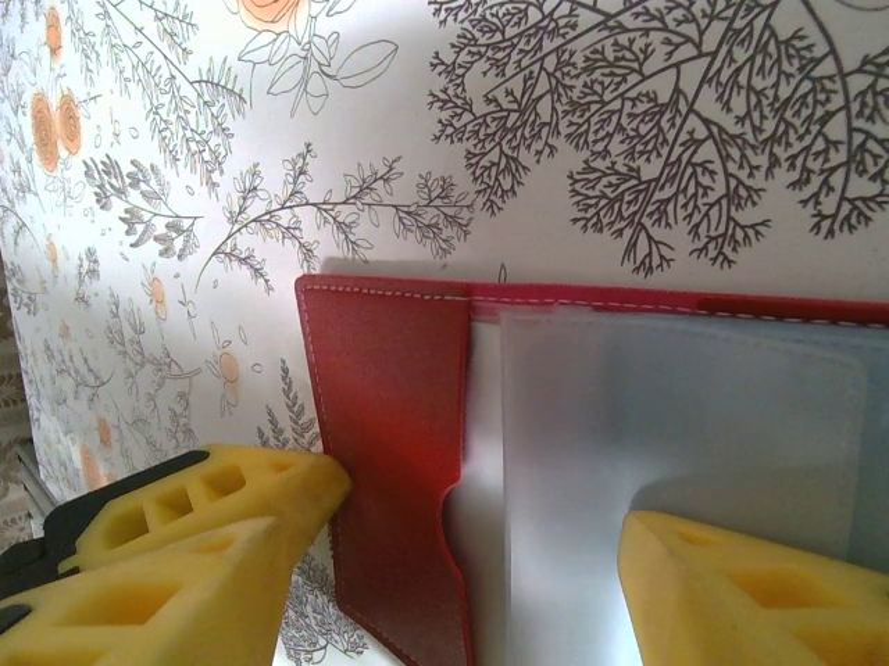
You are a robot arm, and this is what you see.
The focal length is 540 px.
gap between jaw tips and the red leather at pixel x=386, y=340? 5.1 cm
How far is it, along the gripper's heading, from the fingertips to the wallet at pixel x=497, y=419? 2.5 cm
